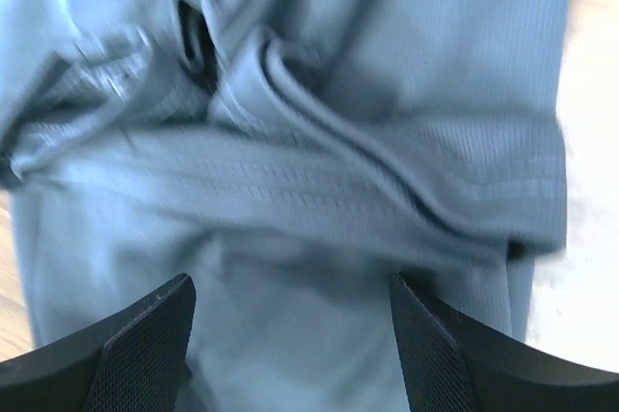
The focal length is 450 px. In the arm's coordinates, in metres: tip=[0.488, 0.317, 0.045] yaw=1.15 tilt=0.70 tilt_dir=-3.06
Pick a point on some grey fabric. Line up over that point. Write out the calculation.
Grey fabric: at (375, 137)
Where the gripper would land: (305, 268)
Error right in the picture ≈ 0.026 m
Error up in the picture ≈ 0.048 m
Picture right, in the arm's axes = (cos(yaw), sin(yaw)) = (cos(1.15), sin(1.15)) = (0.408, 0.913)
Picture up, in the arm's axes = (-sin(yaw), cos(yaw)) = (-0.913, 0.408)
Move = error right × picture right + error up × picture up = 0.026 × (0.408, 0.913) + 0.048 × (-0.913, 0.408) = (-0.033, 0.043) m
Target = tip + move = (0.488, 0.317) + (-0.033, 0.043) = (0.455, 0.360) m
Distance to move = √((-0.033)² + 0.043²) = 0.054 m
Already lined up (within 0.02 m)? 0.054 ≥ 0.02, so no
